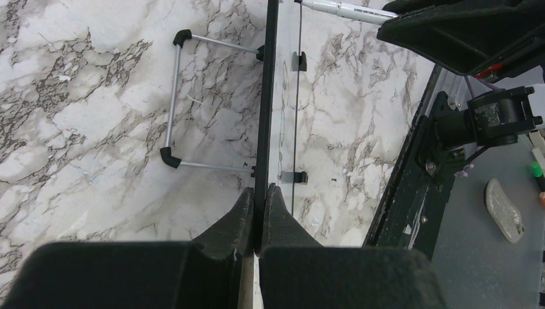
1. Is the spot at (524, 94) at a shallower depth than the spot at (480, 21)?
No
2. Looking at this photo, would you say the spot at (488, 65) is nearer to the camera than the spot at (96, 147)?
Yes
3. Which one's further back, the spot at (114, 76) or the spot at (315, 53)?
spot at (315, 53)
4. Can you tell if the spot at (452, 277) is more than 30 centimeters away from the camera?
Yes
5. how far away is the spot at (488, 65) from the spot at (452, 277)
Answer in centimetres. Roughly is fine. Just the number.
43
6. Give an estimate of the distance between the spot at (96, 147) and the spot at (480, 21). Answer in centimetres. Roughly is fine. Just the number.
32
